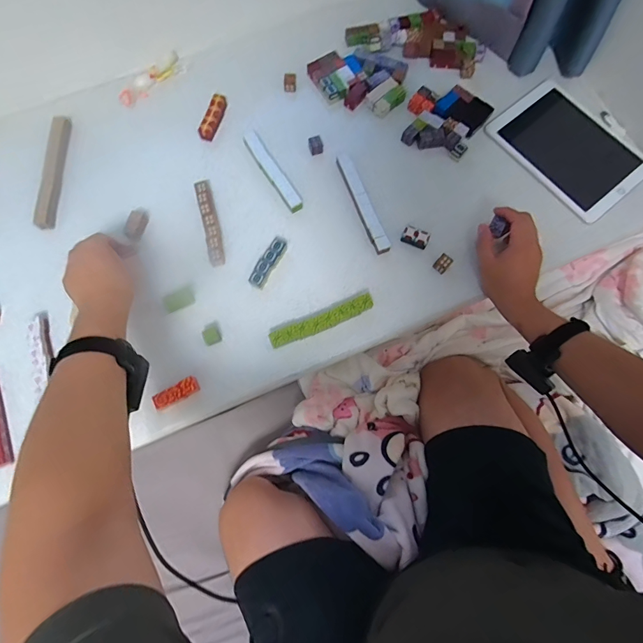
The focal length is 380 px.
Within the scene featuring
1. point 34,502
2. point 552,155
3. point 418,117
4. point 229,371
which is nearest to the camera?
point 34,502

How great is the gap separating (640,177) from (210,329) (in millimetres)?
822

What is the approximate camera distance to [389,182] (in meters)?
0.641

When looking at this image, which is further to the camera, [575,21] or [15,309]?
[575,21]

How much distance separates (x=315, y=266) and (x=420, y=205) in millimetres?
206

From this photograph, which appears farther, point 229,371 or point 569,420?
point 569,420

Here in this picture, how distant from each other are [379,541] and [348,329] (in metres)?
0.327

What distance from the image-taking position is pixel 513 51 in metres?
0.700

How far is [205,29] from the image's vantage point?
2.252 ft

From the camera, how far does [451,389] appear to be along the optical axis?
0.657 m

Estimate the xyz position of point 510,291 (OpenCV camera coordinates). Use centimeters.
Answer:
(26.7, -4.2, 52.9)

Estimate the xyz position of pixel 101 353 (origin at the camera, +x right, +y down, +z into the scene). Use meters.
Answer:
(-0.228, 0.033, 0.388)

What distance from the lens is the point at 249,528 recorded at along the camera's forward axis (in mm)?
603

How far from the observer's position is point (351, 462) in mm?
659

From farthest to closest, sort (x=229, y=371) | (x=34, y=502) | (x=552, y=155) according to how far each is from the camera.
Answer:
(x=552, y=155) → (x=229, y=371) → (x=34, y=502)

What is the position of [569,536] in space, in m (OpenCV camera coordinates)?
(0.360, 0.312, 0.543)

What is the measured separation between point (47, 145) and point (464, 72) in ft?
2.504

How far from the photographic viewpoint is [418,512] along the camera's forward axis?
2.096 feet

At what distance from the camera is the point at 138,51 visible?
693 millimetres

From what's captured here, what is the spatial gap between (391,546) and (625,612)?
1.222ft

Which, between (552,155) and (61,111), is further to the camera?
(552,155)

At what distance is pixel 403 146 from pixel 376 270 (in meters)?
0.245

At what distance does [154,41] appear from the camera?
0.687 meters
